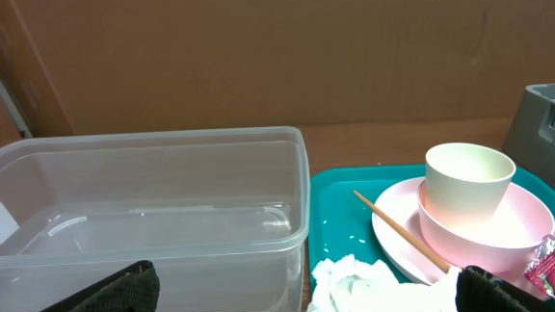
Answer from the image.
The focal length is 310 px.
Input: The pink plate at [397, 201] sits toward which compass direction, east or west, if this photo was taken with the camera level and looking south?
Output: west
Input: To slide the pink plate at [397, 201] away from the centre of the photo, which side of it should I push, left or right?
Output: left
